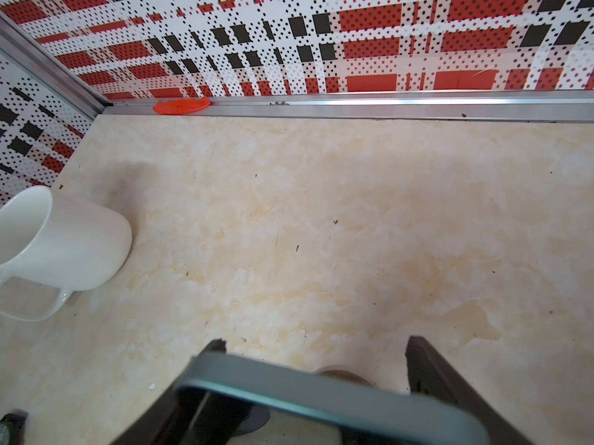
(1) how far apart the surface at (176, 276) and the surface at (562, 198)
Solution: approx 38.7 cm
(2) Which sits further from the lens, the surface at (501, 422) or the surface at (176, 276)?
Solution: The surface at (176, 276) is more distant.
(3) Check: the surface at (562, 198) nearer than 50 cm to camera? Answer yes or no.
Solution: yes
